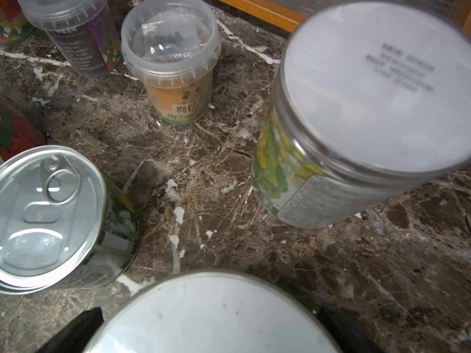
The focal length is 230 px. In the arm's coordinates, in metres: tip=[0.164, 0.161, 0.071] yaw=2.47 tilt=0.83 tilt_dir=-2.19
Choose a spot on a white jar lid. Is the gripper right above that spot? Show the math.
White jar lid: at (387, 86)
Going straight down, the gripper lands at: (208, 319)
Offset right in the picture ≈ 0.073 m
Offset up in the picture ≈ 0.081 m
Picture right, in the arm's axes = (cos(yaw), sin(yaw)) = (cos(2.47), sin(2.47)) = (-0.783, 0.622)
Picture up, in the arm's axes = (-sin(yaw), cos(yaw)) = (-0.622, -0.783)
Move = offset right * picture right + offset up * picture up = 0.073 * (-0.783, 0.622) + 0.081 * (-0.622, -0.783) = (-0.108, -0.018) m
New position = tip + move = (0.164, 0.161) + (-0.108, -0.018) = (0.056, 0.143) m
Length of the move = sqrt((-0.108)^2 + (-0.018)^2) = 0.109 m
Lined up (within 0.02 m)? 0.109 >= 0.02, so no
